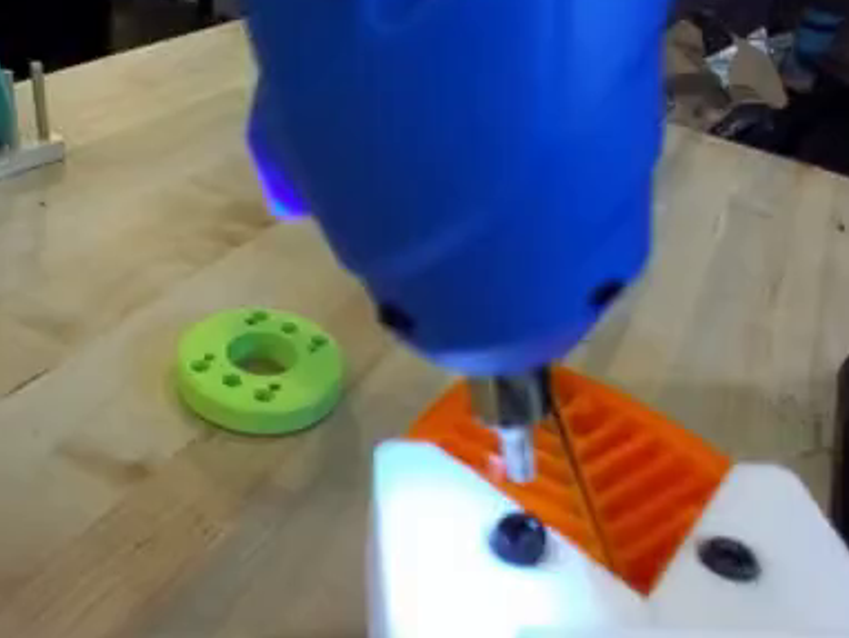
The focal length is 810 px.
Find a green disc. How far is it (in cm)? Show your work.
Location: (261, 356)
Edge pixels: (176, 372), (343, 372)
Span in pixels = 343 - 176 = 167 px
Actual span ~ 8.5 cm
Distance from the camera = focal length * actual span / span in pixels = 810 * 8.5 / 167 = 41.2 cm
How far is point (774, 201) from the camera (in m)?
0.755
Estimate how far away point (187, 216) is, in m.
0.574
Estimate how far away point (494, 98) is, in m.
0.075
